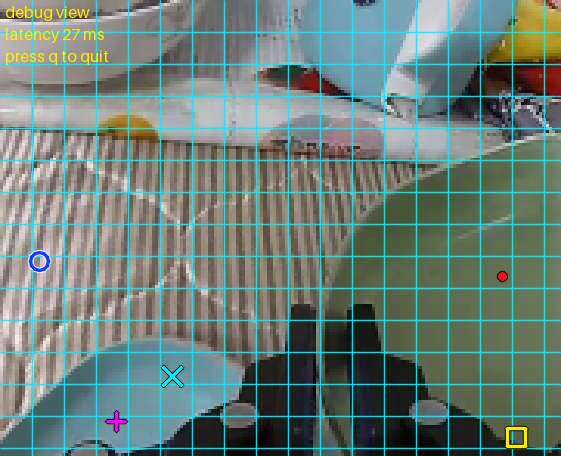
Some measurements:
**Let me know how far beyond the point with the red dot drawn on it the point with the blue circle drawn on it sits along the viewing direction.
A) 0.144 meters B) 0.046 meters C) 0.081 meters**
C

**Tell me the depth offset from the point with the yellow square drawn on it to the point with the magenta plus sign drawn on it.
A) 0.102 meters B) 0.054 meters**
B

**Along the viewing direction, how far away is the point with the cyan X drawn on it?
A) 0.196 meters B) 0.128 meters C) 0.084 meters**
A

